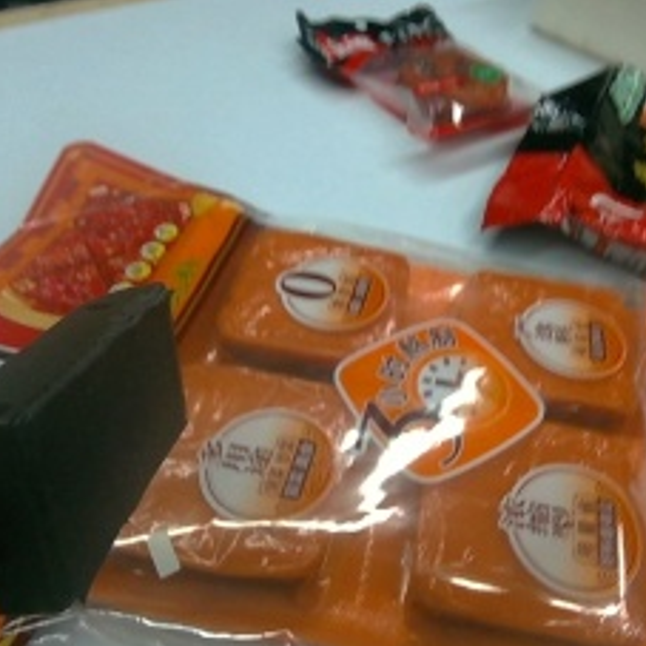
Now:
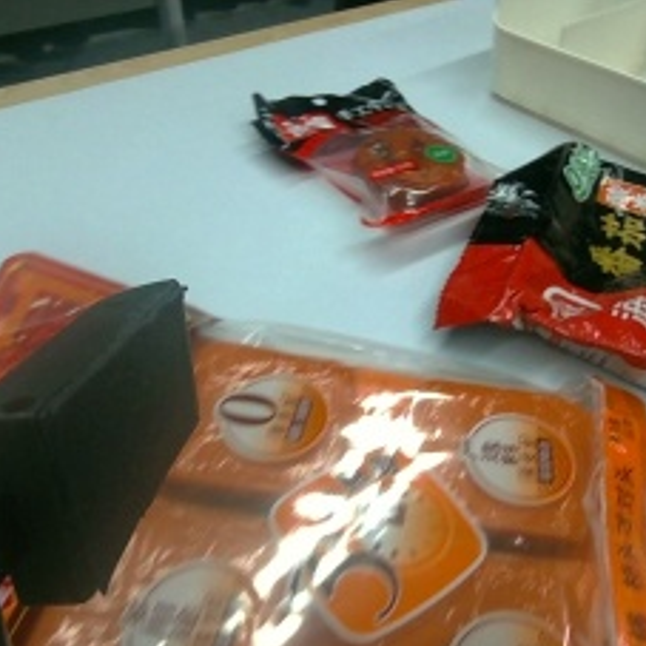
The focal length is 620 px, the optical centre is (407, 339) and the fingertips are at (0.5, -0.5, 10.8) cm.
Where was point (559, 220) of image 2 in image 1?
[605, 135]
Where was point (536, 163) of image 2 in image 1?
[582, 83]
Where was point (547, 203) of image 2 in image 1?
[593, 121]
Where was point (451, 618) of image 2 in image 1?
[511, 468]
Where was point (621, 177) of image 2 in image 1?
out of view
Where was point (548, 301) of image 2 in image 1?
[595, 206]
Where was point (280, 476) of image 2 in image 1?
[342, 343]
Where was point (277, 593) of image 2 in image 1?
[346, 438]
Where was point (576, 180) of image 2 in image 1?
[622, 99]
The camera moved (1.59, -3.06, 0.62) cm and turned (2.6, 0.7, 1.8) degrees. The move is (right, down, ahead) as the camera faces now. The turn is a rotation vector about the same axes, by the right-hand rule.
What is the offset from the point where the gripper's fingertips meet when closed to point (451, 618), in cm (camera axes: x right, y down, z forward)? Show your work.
Match in image 1: (511, 468)
Lens distortion: small
With the camera's turn undone = (511, 468) rotated by (-2.6, -0.7, -1.8) degrees = (509, 494)
Disparity in y = 494 - 618 = -124 px
Pixels from centre = 494 - 339 = 155 px
Depth = (focal length × move down - pixels from centre × move ahead) / disparity = (620 × (-3.06) - 155 × 0.62) / (-124) = (-1897.2 - 96.1) / (-124) = -1993.3 / (-124) = 16.1 cm
Right of the camera = (x - centre x) × depth / focal length = (451 - 407) × 16.1 / 620 = 1.1 cm
Down from the camera = (y - centre y) × depth / focal length = (618 - 339) × 16.1 / 620 = 7.2 cm
From the fingertips = (right, down, depth) - fingertips = (1.1, 7.2, 16.1) - (0.5, -0.5, 10.8) = (0.6, 7.7, 5.3) cm
Would closing now pinch that exact spot? no
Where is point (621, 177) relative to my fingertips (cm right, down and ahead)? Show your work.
Match in image 1: out of view, so can't triangulate
Depth ≈ 32.6 cm
Right of the camera ≈ 11.4 cm
Down from the camera ≈ -8.6 cm
From the fingertips = (right, down, depth) - fingertips = (11.4, -8.6, 32.6) - (0.5, -0.5, 10.8) = (10.9, -8.1, 21.8) cm
Would closing now pinch that exact spot? no
